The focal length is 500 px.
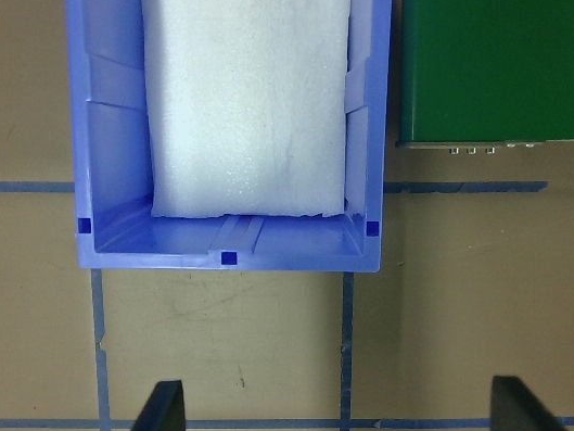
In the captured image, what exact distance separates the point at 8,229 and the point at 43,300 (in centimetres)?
7.4

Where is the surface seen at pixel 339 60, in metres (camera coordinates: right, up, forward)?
(0.043, 0.128, 0.415)

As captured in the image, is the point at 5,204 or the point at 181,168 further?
the point at 5,204

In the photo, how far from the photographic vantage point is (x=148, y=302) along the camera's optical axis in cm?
48.5

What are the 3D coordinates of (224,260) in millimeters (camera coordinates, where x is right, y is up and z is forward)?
(-42, -29, 333)

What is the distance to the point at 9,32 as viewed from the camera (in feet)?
1.457

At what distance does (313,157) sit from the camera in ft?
1.406

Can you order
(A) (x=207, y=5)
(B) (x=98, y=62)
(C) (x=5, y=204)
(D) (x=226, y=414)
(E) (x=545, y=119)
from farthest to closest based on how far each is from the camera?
(D) (x=226, y=414) > (C) (x=5, y=204) > (A) (x=207, y=5) > (E) (x=545, y=119) > (B) (x=98, y=62)

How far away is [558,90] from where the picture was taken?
0.379 metres

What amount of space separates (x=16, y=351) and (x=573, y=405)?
554mm

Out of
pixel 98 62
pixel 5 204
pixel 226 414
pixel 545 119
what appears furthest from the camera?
pixel 226 414

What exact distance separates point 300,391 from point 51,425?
0.821 feet

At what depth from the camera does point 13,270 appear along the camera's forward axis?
480 millimetres

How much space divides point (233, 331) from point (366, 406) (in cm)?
15.2

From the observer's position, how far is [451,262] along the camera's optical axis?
477 mm

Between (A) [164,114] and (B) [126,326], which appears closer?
(A) [164,114]

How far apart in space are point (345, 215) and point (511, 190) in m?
0.163

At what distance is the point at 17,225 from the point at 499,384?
0.457 m

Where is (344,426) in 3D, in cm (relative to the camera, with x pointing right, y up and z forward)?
(5.8, -21.1, 50.5)

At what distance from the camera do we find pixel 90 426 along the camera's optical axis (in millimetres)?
506

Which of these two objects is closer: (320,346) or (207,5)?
(207,5)

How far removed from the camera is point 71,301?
48.5 cm

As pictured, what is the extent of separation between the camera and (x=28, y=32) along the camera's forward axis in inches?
17.48
